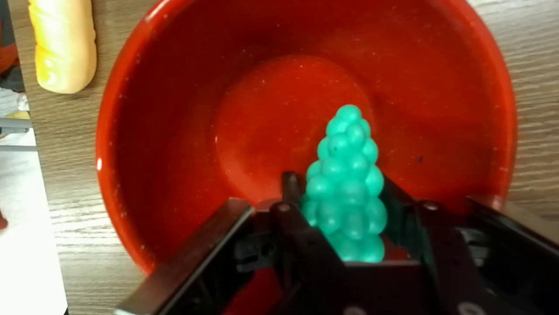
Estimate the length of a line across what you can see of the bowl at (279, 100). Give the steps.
Real span ~ 14.7 cm
Edges: (96, 147), (506, 69)
Span in the image = sqrt((506 - 96)**2 + (147 - 69)**2) = 417 px
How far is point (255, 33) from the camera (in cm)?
14.7
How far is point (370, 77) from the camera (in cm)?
16.9
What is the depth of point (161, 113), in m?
0.14
